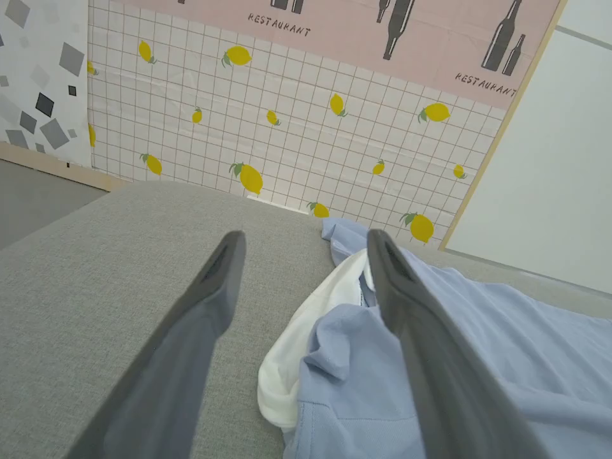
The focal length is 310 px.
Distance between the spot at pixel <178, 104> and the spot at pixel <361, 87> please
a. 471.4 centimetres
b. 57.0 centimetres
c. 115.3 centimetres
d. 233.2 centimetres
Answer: b.
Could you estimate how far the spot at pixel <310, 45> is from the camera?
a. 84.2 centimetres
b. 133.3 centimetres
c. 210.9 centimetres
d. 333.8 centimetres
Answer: a.
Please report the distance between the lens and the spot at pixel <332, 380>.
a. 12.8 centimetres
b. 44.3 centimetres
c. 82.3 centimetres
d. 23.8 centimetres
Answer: d.
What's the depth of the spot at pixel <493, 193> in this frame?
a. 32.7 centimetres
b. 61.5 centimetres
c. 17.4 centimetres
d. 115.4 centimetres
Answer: d.
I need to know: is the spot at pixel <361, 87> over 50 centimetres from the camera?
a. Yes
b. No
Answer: a.
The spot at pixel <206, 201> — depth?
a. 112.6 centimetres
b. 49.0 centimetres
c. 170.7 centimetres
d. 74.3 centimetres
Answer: b.
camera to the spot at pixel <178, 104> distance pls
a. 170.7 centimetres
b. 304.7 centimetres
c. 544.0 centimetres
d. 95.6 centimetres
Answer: d.
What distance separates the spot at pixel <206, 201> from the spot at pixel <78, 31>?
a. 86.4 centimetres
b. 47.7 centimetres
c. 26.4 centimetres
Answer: a.
